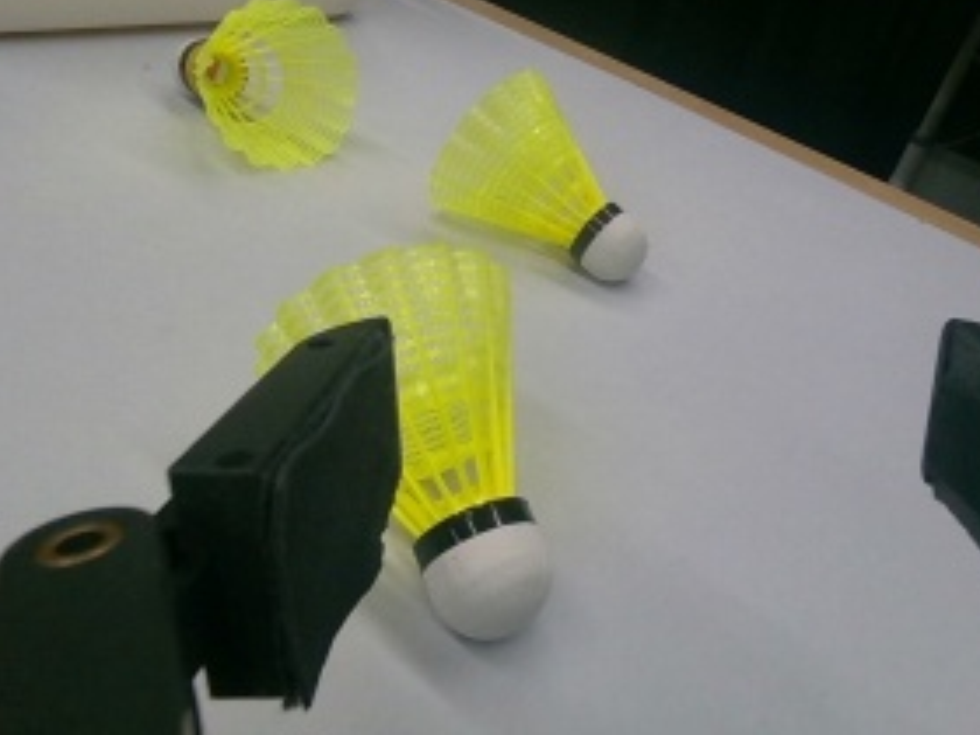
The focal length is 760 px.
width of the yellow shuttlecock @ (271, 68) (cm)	6.1
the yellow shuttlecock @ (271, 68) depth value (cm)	29.5
